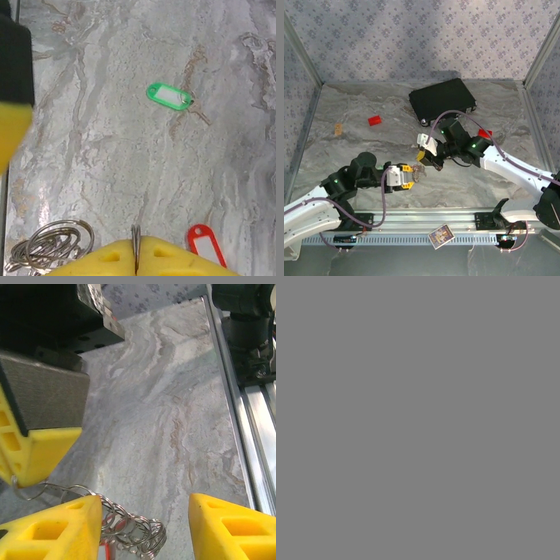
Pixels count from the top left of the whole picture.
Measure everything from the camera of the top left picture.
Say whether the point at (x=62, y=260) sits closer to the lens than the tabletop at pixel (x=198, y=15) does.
yes
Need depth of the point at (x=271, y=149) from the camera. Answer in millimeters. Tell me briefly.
The distance between the lens and the point at (x=271, y=149) is 308 mm.
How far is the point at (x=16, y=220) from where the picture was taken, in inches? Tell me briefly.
The point at (x=16, y=220) is at a depth of 11.7 in.
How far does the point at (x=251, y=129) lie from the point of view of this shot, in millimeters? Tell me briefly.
The point at (x=251, y=129) appears at a camera distance of 319 mm.
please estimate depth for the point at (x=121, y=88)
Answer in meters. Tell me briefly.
The distance from the camera to the point at (x=121, y=88) is 0.355 m.
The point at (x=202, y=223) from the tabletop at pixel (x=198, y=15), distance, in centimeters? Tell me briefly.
The point at (x=202, y=223) and the tabletop at pixel (x=198, y=15) sit about 25.0 cm from each other.
